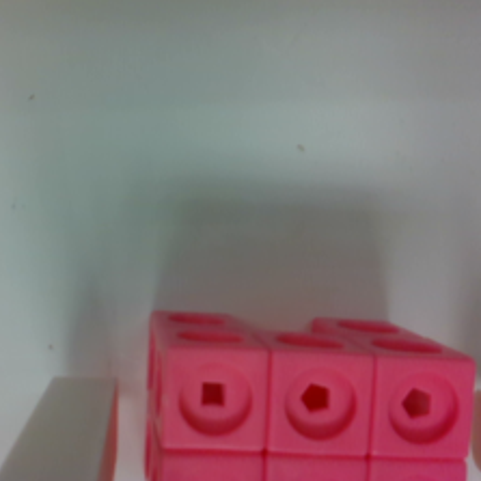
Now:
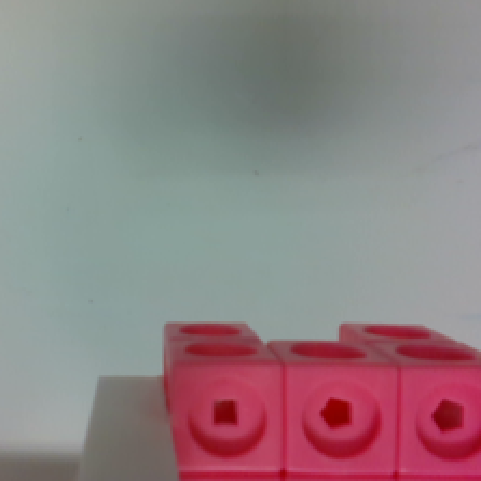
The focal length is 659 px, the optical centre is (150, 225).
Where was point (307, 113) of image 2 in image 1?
[379, 54]
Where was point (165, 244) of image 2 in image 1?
[166, 255]
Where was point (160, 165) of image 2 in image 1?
[158, 134]
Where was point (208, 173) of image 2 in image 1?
[230, 147]
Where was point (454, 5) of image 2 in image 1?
out of view
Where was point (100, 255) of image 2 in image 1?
[68, 272]
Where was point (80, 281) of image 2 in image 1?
[38, 312]
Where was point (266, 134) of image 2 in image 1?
[318, 87]
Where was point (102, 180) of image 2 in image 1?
[70, 157]
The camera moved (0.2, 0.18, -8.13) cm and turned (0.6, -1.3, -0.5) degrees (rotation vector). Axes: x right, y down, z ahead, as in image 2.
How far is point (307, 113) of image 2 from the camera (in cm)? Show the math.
Match in image 1: (379, 54)
Lens distortion: small
With the camera's turn undone = (379, 54) rotated by (-0.6, 1.3, 0.5) degrees = (397, 62)
Disparity in x = 397 − 307 = 90 px
Pixels from centre = 397 − 150 = 247 px
Depth = (focal length × move right − pixels from centre × move ahead) ÷ disparity = (659 × 0.2 − 247 × (-8.13)) ÷ 90 = (131.8 − (-2008.11)) ÷ 90 = 2139.91 ÷ 90 = 23.8 cm
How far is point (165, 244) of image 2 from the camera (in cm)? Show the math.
Match in image 1: (166, 255)
Lens distortion: small
With the camera's turn undone = (166, 255) rotated by (-0.6, 1.3, 0.5) degrees = (181, 262)
Disparity in y = 262 − 244 = 18 px
Pixels from centre = 262 − 225 = 37 px
Depth = (focal length × move down − pixels from centre × move ahead) ÷ disparity = (659 × 0.18 − 37 × (-8.13)) ÷ 18 = (118.62 − (-300.81)) ÷ 18 = 419.43 ÷ 18 = 23.3 cm
